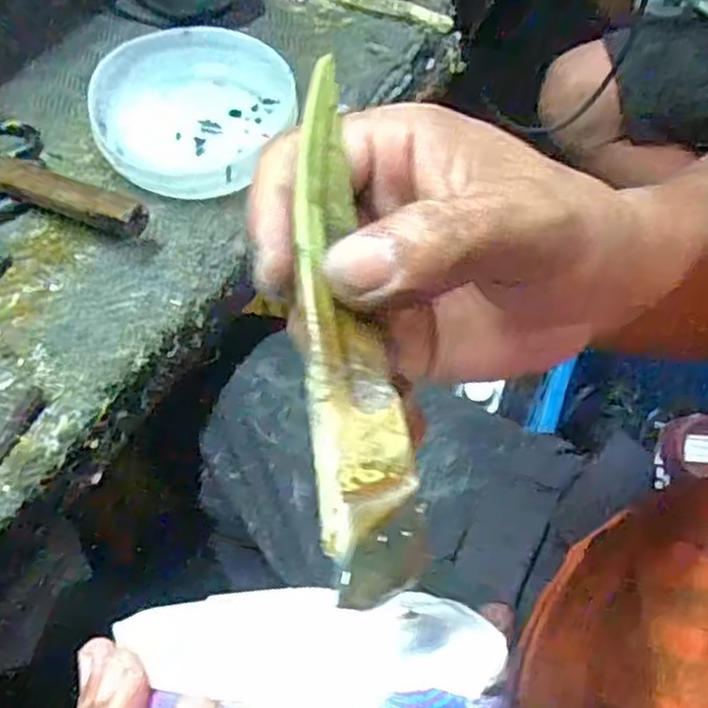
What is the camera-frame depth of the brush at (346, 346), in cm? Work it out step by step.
Opposite edges: (324, 54), (379, 603)
Real span across the line of sight ≈ 12.9 cm
Span in the image = √((379 − 324)² + (603 − 54)²) = 552 px
Focal length ≈ 720 px
Depth = focal length × real span / span in the image = 720 × 12.9 / 552 = 16.8 cm
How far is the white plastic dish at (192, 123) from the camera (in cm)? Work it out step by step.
Opposite edges: (87, 110), (298, 110)
Real span across the line of sight ≈ 15.8 cm
Span in the image = 298 − 87 = 211 px
Depth = focal length × real span / span in the image = 720 × 15.8 / 211 = 53.9 cm
